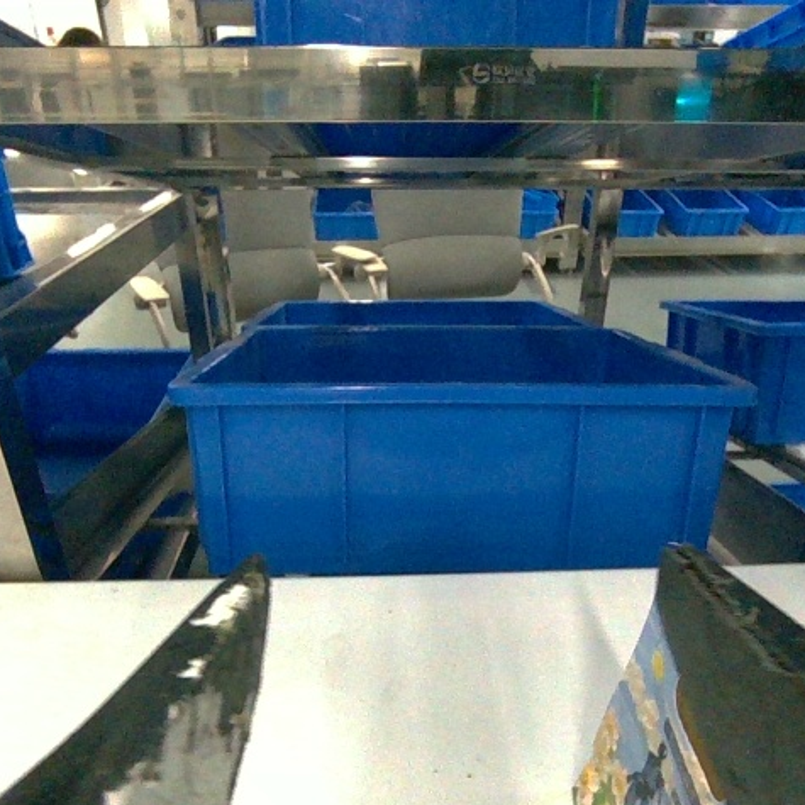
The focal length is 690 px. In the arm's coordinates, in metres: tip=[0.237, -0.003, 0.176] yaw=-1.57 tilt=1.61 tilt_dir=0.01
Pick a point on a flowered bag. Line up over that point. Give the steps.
Flowered bag: at (634, 746)
Going straight down, the gripper lands: below the image
Gap right in the image ≈ 0.087 m
Gap up in the image ≈ 0.117 m
Image right, in the arm's axes = (cos(yaw), sin(yaw)) = (cos(-1.57), sin(-1.57)) = (0.001, -1.000)
Image up, in the arm's axes = (-sin(yaw), cos(yaw)) = (1.000, 0.001)
Move = gap right * image right + gap up * image up = 0.087 * (0.001, -1.000) + 0.117 * (1.000, 0.001) = (0.117, -0.087) m
Target = tip + move = (0.237, -0.003) + (0.117, -0.087) = (0.354, -0.090) m
Distance to move = sqrt(0.117^2 + (-0.087)^2) = 0.146 m
Lined up before the move (within 0.02 m)? 0.146 >= 0.02, so no
